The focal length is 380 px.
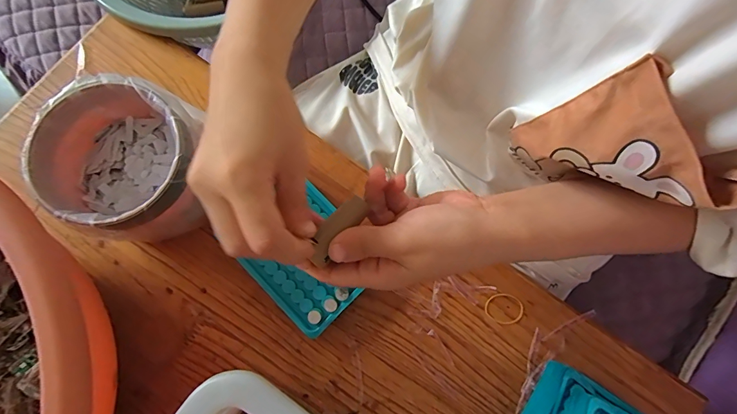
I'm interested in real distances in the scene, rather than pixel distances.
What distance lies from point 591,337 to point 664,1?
0.935 feet

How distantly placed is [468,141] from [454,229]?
0.481 ft

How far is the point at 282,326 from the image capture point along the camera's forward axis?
1.147ft

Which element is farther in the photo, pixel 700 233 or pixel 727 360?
pixel 727 360

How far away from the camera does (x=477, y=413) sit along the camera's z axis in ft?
1.11

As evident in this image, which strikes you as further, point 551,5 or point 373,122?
point 373,122

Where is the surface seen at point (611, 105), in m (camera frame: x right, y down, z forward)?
(0.132, -0.055, 0.208)

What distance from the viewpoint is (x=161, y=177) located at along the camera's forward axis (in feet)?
1.09

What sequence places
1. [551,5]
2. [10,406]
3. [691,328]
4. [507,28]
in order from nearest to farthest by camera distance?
1. [551,5]
2. [507,28]
3. [10,406]
4. [691,328]

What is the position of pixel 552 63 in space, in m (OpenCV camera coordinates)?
(0.120, -0.094, 0.250)

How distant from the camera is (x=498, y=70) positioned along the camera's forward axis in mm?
289

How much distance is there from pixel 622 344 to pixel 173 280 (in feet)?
1.36

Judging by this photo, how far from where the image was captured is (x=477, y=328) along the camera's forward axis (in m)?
0.35

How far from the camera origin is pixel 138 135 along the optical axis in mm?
337

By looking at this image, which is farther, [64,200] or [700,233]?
[64,200]

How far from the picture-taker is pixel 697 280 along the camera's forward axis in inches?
18.08

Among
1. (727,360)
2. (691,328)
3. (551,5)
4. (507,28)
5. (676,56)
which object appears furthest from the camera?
(691,328)

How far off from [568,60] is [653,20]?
57 millimetres

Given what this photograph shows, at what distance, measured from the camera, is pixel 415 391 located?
340 millimetres

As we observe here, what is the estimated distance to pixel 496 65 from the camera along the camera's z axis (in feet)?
0.94

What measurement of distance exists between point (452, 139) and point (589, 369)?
0.804 feet

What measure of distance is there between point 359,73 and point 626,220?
298 mm

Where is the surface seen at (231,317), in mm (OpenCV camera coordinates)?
(-125, 101, 347)
